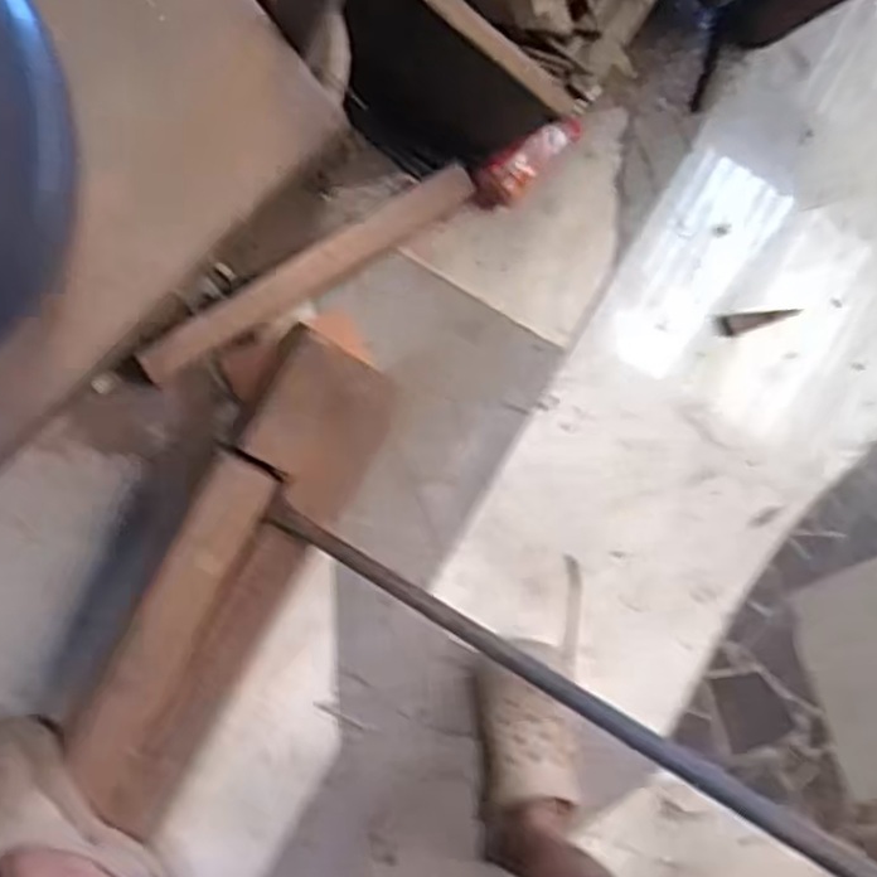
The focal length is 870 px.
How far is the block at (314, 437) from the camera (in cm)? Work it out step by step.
Edges: (367, 363), (291, 503)
True size ≈ 16.2 cm
Apparent size = √((367 - 291)² + (503 - 363)²) = 159 px
Depth = focal length × true size / apparent size = 870 × 16.2 / 159 = 88.6 cm
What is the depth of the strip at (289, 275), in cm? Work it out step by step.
Edges: (141, 374), (469, 177)
True size ≈ 39.7 cm
Apparent size = √((469 - 141)² + (374 - 177)²) = 383 px
Depth = focal length × true size / apparent size = 870 × 39.7 / 383 = 90.2 cm
